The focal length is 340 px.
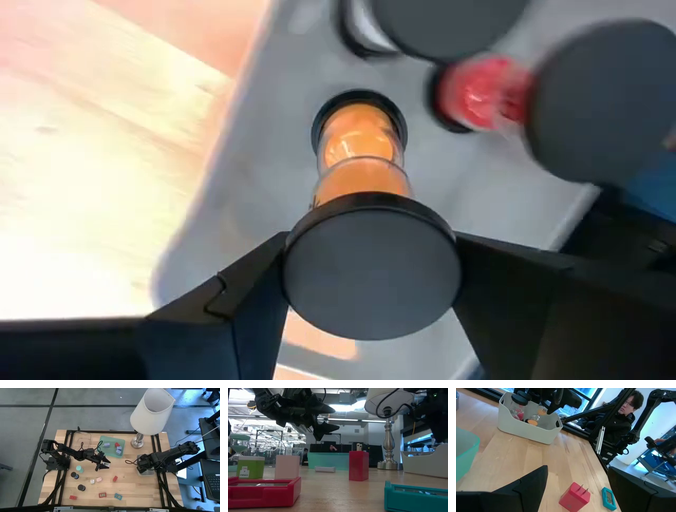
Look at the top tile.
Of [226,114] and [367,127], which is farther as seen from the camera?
[226,114]

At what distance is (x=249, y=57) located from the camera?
0.584 feet

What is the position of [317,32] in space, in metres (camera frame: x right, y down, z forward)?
(-0.010, -0.081, 0.176)

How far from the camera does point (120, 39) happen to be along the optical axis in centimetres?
17.0

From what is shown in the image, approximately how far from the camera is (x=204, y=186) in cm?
19.8

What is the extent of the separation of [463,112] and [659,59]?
0.249ft

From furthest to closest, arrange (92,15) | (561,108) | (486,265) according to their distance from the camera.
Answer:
1. (92,15)
2. (561,108)
3. (486,265)

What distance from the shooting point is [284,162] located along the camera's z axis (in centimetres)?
19.7

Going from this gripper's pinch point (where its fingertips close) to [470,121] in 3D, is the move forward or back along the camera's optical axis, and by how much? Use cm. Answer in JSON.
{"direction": "forward", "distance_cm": 5.8}

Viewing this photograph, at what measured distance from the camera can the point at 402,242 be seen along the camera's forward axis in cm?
8.0

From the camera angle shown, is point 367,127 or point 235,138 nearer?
point 367,127

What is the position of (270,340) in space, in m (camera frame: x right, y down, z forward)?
(-0.016, 0.035, 0.079)

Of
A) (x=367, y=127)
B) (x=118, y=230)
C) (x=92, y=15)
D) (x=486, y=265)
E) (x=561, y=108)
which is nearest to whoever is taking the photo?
(x=486, y=265)

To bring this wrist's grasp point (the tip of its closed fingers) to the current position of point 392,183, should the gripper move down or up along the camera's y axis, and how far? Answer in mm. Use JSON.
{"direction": "up", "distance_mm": 20}

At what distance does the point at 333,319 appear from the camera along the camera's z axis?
9.0cm

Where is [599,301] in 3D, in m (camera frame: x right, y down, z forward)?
(0.037, 0.016, 0.048)

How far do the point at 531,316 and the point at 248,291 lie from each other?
5.3 cm

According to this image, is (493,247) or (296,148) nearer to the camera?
(493,247)

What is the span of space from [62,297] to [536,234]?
0.997ft

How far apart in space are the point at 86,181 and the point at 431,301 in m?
0.197

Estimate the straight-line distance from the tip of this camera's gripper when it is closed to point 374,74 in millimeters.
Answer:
111

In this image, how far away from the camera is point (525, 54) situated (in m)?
0.188

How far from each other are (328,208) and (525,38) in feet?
0.558

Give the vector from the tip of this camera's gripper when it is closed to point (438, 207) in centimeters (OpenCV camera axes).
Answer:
(5.1, -0.8, 10.2)

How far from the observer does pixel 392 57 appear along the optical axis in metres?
0.183

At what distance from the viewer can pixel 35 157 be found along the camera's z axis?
7.25 inches

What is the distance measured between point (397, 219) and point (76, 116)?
0.188 metres
